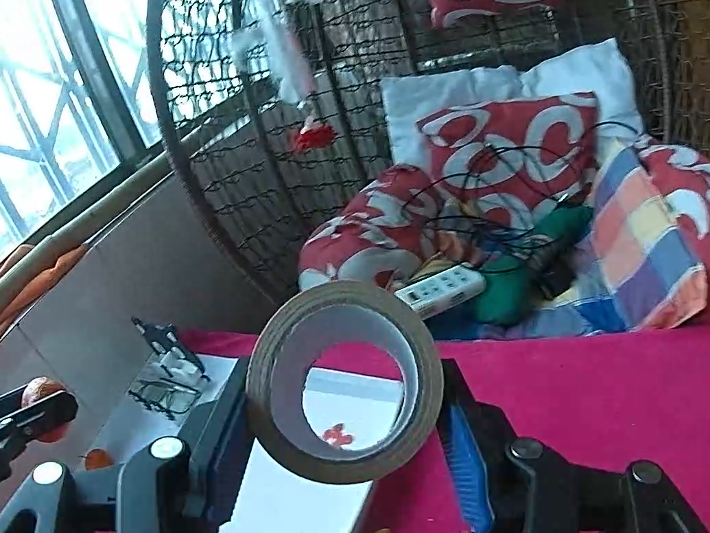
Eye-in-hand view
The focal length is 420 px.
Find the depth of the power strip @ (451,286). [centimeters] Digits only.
55.8
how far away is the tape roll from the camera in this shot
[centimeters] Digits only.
11.3
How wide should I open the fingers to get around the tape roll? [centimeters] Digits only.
4.9
